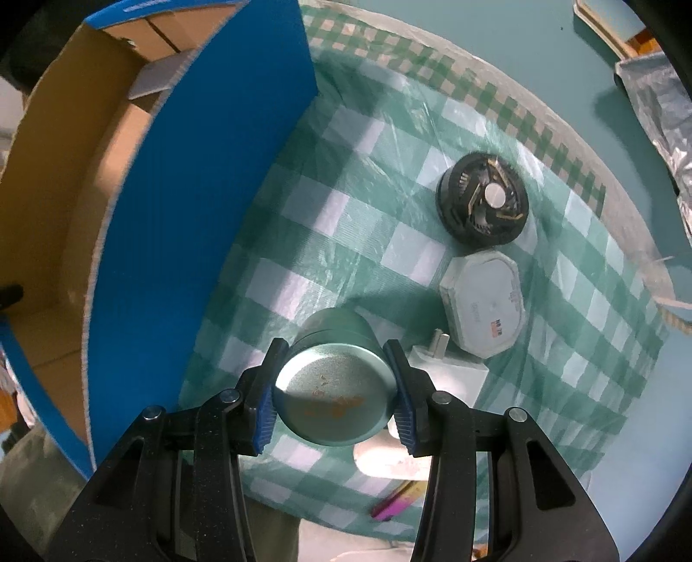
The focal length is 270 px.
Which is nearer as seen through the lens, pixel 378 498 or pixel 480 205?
pixel 480 205

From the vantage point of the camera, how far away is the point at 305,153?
0.161 m

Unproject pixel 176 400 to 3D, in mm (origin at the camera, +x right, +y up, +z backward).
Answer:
(-135, -103, -180)

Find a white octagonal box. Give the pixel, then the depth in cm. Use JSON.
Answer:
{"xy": [484, 311], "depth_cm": 14.2}

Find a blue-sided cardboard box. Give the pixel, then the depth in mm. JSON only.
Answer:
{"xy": [194, 215], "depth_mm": 109}

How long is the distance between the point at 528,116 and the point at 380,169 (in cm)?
14.6

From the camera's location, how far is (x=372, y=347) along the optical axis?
0.089 meters

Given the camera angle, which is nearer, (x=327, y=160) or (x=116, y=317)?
(x=116, y=317)

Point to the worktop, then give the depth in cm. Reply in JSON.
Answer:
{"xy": [368, 207], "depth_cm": 16.2}

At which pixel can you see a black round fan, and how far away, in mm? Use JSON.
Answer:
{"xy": [482, 200], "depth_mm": 131}

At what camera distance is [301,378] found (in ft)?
0.271

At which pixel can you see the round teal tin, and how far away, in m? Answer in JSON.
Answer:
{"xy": [335, 402], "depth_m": 0.082}

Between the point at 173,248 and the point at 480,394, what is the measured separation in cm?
21.8

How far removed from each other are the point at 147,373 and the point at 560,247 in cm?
29.7

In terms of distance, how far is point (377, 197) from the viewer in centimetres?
16.1

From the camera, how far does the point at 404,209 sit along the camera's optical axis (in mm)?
161

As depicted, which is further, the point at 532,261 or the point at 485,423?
the point at 532,261

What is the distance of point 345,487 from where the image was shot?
181mm

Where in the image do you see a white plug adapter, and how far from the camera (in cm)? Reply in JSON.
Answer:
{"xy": [450, 371], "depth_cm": 13.9}

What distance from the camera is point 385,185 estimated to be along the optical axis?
0.525ft

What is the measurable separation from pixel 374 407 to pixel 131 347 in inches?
4.34

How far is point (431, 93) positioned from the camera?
0.150m

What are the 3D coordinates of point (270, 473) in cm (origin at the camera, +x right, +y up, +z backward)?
(-5.6, -16.9, -18.3)
